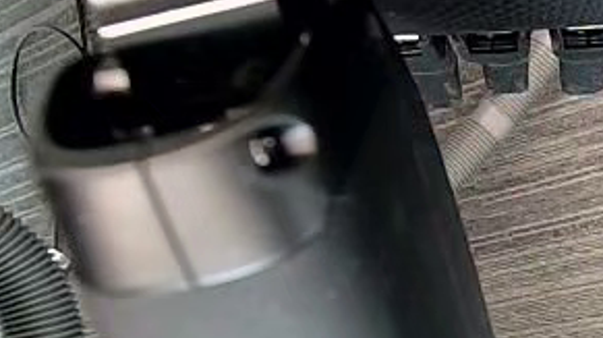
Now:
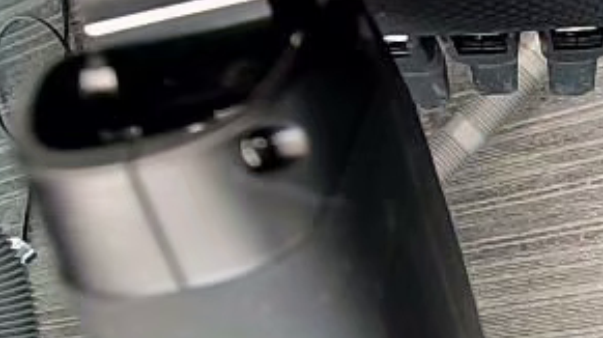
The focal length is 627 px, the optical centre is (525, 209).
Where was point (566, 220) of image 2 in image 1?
[599, 203]
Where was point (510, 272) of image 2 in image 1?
[544, 259]
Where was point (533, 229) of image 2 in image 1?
[565, 213]
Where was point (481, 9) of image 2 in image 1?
on the gripper
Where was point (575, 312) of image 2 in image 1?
out of view
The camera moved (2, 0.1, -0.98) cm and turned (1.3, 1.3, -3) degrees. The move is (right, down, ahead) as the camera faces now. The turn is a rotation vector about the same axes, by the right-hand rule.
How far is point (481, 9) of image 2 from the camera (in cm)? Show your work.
In image 1: it moves with the camera, so can't triangulate
Depth ≈ 8.5 cm
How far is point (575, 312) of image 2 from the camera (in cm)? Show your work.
In image 1: out of view, so can't triangulate
Depth ≈ 68.0 cm
